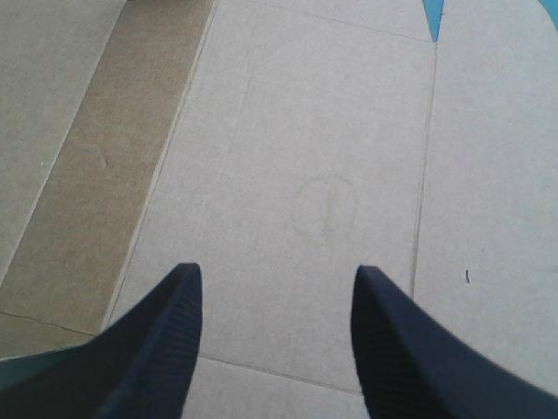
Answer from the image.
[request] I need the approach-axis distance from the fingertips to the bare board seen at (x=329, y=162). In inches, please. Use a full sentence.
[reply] The fingertips would draw even with the bare board seen at (x=329, y=162) after a forward move of 8.4 in.
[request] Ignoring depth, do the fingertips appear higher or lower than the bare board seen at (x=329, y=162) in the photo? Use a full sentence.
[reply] In the photo, the fingertips appear lower than the bare board seen at (x=329, y=162).
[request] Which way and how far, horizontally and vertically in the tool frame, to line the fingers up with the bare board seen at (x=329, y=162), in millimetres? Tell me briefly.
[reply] Shift 40 mm right and 35 mm down.
